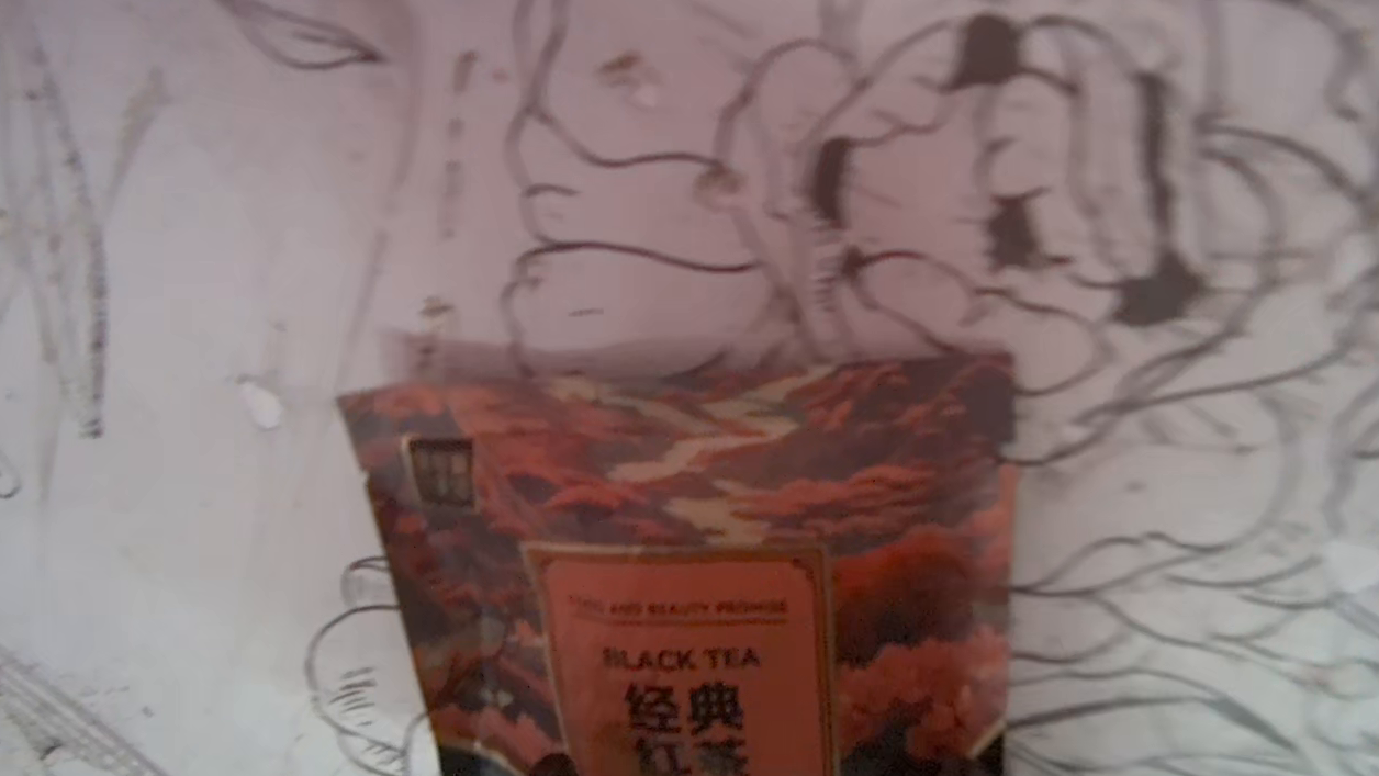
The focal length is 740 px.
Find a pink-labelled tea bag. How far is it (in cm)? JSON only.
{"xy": [691, 604], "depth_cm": 8.5}
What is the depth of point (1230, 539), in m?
0.081
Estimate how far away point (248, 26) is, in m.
0.086
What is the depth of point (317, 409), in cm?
9.7
